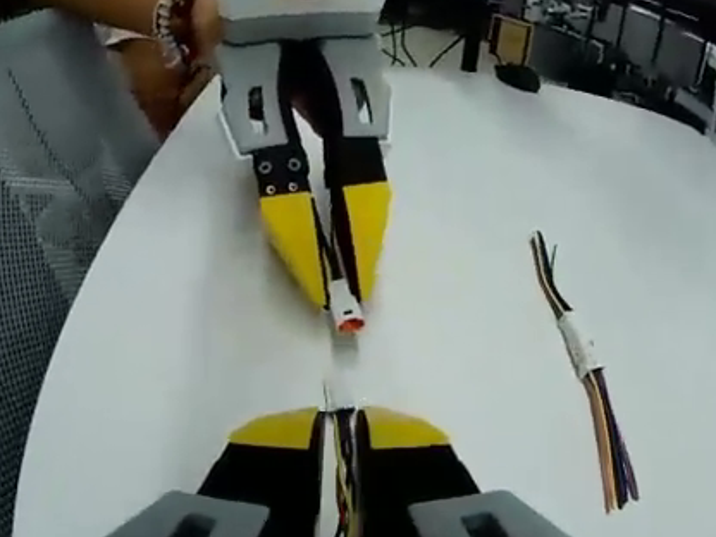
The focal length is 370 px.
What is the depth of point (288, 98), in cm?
16.0
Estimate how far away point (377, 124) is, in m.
0.157
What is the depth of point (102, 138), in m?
0.267
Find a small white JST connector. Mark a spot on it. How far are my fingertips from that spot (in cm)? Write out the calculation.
Where the fingertips would meet: pixel (362, 402), depth ≈ 12.8 cm
Small white JST connector: pixel (345, 310), depth ≈ 14.4 cm
Ahead = object depth − fingertip depth = 14.4 − 12.8 = 1.6 cm
Right of the fingertips ≈ -0.6 cm
Down from the fingertips ≈ -3.3 cm
Total distance = √(ahead² + right² + down²) = √(1.6² + (-0.6)² + (-3.3)²) = 3.7 cm
